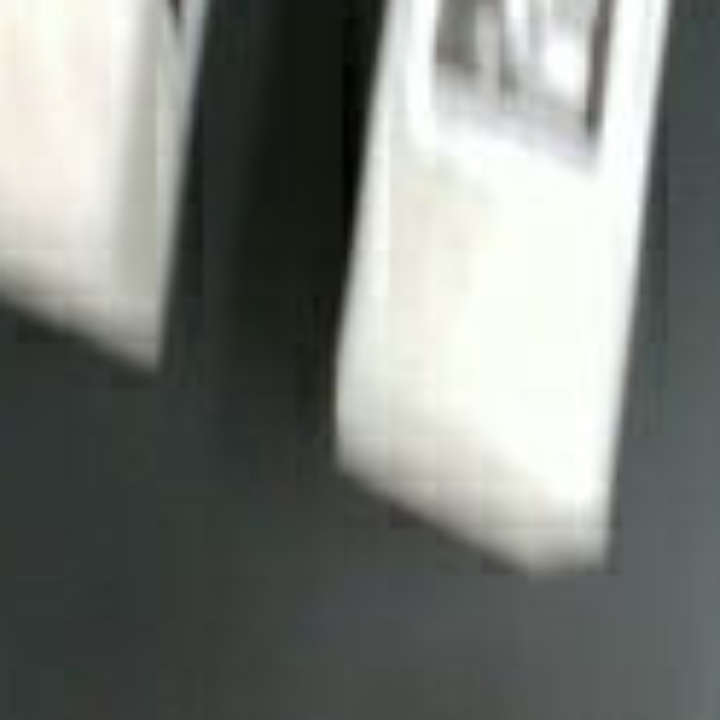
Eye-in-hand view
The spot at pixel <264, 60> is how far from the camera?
Roughly 13.0 centimeters from the viewpoint.

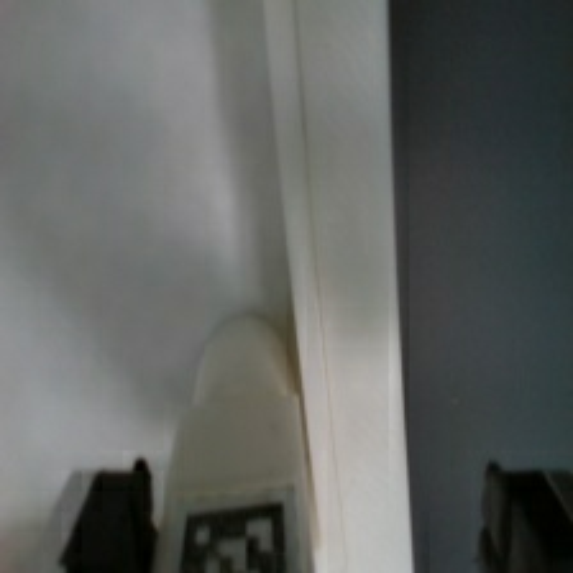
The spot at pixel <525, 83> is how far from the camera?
Roughly 12.6 centimeters from the viewpoint.

